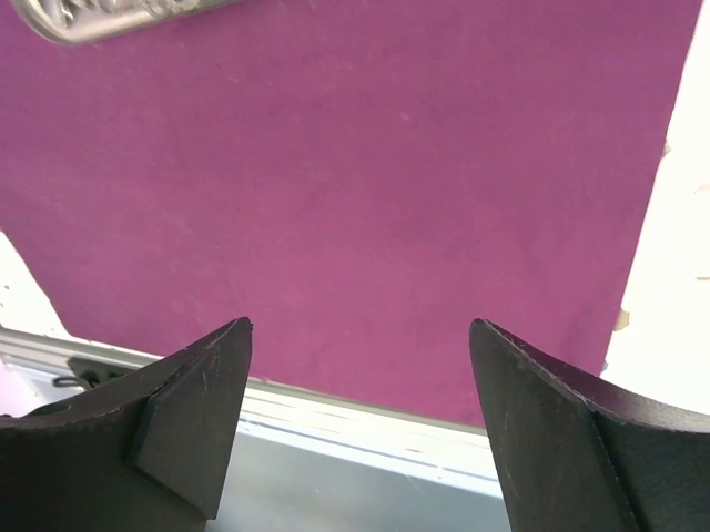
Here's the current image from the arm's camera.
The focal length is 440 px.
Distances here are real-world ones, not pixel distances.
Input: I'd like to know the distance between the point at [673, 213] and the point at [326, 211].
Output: 21.2cm
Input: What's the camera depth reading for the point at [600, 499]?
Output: 6.8cm
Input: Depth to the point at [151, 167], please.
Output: 34.9cm
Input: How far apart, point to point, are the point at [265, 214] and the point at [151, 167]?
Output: 10.5cm
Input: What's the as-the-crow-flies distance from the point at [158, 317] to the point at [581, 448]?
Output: 47.9cm
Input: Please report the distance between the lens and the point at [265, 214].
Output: 33.6cm
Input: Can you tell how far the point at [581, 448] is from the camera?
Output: 7.1cm
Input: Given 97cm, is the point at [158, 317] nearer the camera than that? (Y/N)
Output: Y
